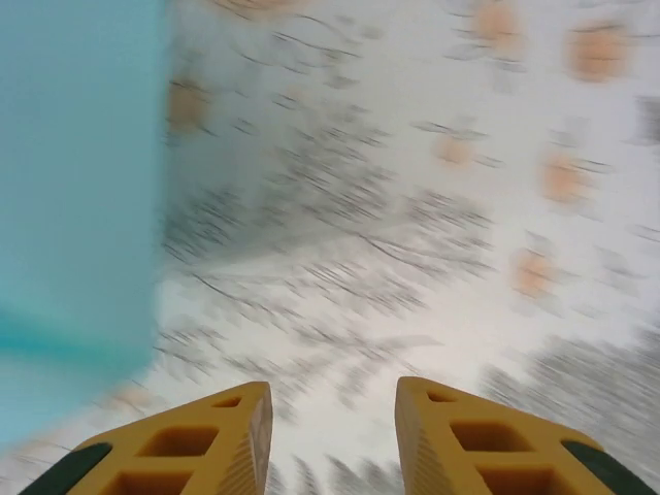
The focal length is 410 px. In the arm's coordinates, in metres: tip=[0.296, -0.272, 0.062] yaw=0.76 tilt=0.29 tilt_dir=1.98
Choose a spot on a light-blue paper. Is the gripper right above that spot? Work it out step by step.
Light-blue paper: at (84, 67)
Where the gripper would land: (318, 320)
Offset right in the picture ~ -0.070 m
Offset up in the picture ~ 0.086 m
Picture right, in the arm's axes = (cos(yaw), sin(yaw)) = (cos(0.76), sin(0.76)) = (0.725, 0.689)
Picture up, in the arm's axes = (-sin(yaw), cos(yaw)) = (-0.689, 0.725)
Move = offset right * picture right + offset up * picture up = -0.070 * (0.725, 0.689) + 0.086 * (-0.689, 0.725) = (-0.110, 0.014) m
Goal = tip + move = (0.296, -0.272) + (-0.110, 0.014) = (0.186, -0.258) m
Distance to move = sqrt((-0.110)**2 + 0.014**2) = 0.111 m
Lined up (within 0.02 m)? 0.111 >= 0.02, so no
